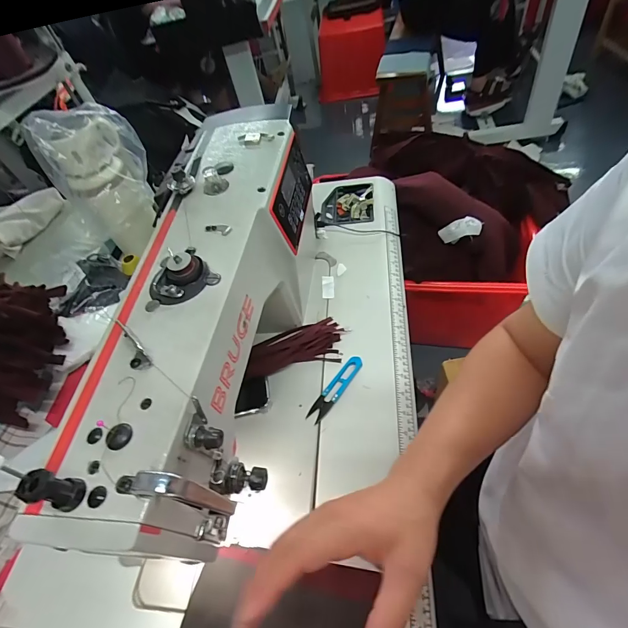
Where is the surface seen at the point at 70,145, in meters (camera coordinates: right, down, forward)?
(-0.305, -0.211, 0.455)

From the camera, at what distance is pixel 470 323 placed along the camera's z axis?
115.7 centimetres

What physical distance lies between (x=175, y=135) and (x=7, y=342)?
121.0cm

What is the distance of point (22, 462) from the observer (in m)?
0.453

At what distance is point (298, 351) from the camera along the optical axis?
0.494 metres

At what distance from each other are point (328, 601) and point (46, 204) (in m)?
0.819

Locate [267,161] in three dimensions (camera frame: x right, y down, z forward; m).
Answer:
(-0.052, -0.172, 0.409)

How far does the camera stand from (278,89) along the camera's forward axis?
2.039 metres

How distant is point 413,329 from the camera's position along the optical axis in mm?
1175

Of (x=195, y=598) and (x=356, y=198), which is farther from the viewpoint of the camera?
(x=356, y=198)

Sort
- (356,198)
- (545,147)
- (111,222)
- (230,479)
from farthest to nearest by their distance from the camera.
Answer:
1. (545,147)
2. (356,198)
3. (111,222)
4. (230,479)

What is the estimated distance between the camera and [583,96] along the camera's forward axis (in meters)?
1.707

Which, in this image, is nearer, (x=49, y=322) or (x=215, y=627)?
(x=215, y=627)

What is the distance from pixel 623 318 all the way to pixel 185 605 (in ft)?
1.476

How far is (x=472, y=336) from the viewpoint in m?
1.205

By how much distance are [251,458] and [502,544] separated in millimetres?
274

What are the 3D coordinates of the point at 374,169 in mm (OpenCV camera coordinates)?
(213, -512, 1283)

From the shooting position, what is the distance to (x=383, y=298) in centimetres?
54.9

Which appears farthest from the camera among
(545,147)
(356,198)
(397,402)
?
(545,147)

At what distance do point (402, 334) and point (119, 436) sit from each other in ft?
1.247

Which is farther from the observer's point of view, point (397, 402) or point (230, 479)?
point (397, 402)

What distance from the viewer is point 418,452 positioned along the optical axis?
0.333 meters

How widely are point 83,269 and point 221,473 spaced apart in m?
0.433
